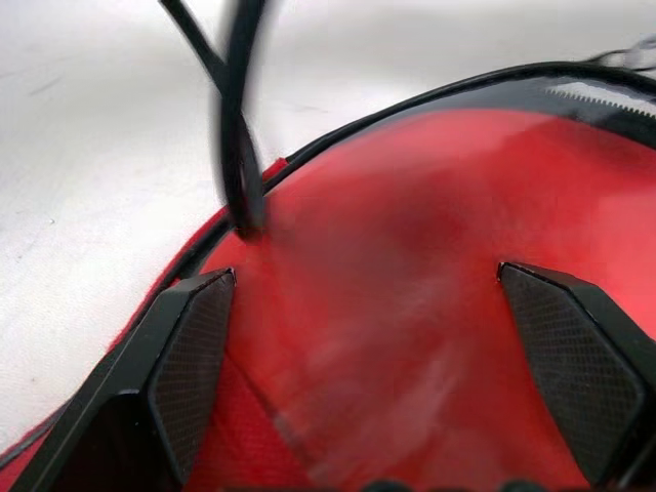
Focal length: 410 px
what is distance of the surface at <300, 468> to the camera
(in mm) Approx. 80 millimeters
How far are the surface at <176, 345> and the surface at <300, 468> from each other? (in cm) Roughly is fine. Approx. 4 centimeters
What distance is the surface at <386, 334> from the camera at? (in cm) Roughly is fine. Approx. 10 centimeters
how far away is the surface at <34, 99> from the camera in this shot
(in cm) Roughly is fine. Approx. 20 centimeters
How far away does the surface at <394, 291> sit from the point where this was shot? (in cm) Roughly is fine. Approx. 10 centimeters
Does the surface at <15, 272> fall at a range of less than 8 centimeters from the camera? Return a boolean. False
